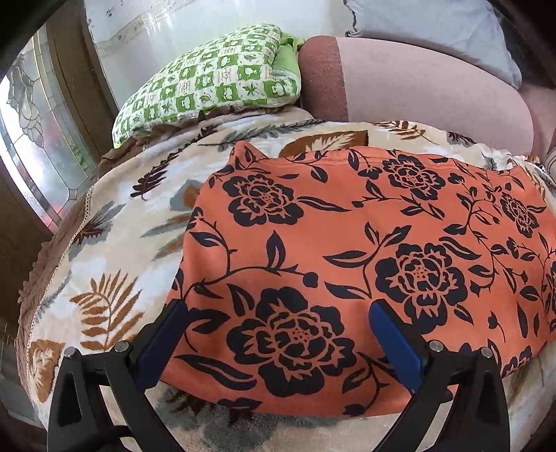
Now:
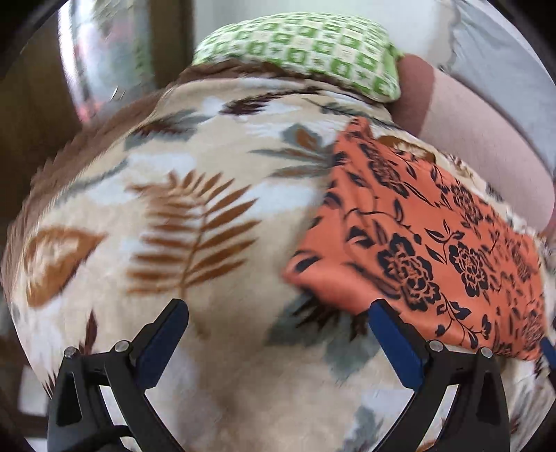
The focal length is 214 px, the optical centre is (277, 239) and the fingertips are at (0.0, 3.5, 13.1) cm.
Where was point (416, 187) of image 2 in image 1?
[321, 195]
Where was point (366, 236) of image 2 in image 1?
[208, 317]
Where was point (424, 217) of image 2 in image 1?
[326, 239]
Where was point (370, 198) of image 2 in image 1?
[224, 256]
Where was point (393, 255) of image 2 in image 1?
[263, 322]
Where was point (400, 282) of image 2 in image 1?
[264, 359]
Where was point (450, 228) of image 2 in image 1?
[380, 232]
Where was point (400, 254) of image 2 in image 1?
[277, 317]
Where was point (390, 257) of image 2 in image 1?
[254, 328]
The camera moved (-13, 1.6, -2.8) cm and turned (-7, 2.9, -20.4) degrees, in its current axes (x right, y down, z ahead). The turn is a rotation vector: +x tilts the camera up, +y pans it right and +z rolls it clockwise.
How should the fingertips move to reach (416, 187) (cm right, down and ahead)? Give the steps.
Match in image 1: (321, 195)
Lens distortion: too large to triangulate
Depth by eye ≈ 22.6 cm
Right of the camera ≈ 17.9 cm
Down from the camera ≈ -6.6 cm
Offset = (right, down, depth) − fingertips = (17.9, -6.6, 22.6) − (0.0, 3.5, 13.1) = (17.9, -10.1, 9.5) cm
Would closing now pinch that exact spot? no
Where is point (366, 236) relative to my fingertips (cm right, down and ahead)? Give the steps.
Match in image 1: (208, 317)
Lens distortion: small
With the camera's turn undone = (208, 317) rotated by (7, -2.9, 20.4) degrees = (180, 260)
Disparity in x = 180 − 366 = -186 px
Pixels from centre = 180 − 277 = -97 px
Depth = (focal length × move right − pixels from centre × move ahead) ÷ disparity = (214 × (-13) − (-97) × (-2.8)) ÷ (-186) = (-2782 − 271.6) ÷ (-186) = -3053.6 ÷ (-186) = 16.4 cm
Right of the camera ≈ 7.3 cm
Down from the camera ≈ -0.2 cm
Offset = (right, down, depth) − fingertips = (7.3, -0.2, 16.4) − (0.0, 3.5, 13.1) = (7.3, -3.7, 3.3) cm
Would closing now pinch that exact spot? no
